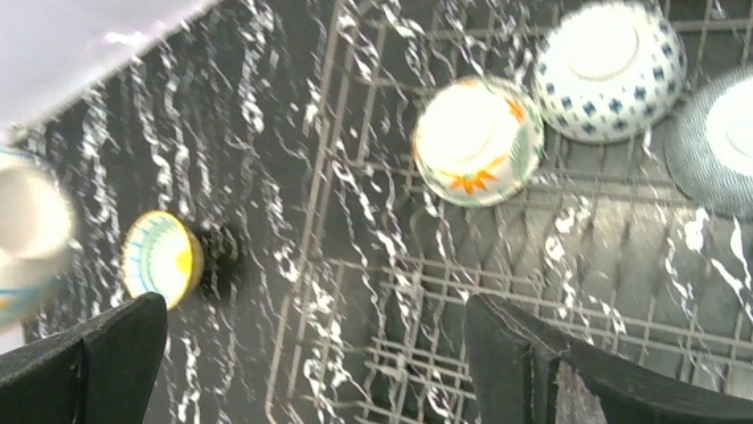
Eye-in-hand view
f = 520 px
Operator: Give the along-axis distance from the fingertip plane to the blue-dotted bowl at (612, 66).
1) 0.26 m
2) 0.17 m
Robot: 1)
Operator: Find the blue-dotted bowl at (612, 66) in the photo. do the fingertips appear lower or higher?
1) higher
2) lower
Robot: 2)
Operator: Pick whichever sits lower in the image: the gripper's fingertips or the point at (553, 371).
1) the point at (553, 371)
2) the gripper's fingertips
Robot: 1)
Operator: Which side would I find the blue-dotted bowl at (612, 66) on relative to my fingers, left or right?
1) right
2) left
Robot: 1)
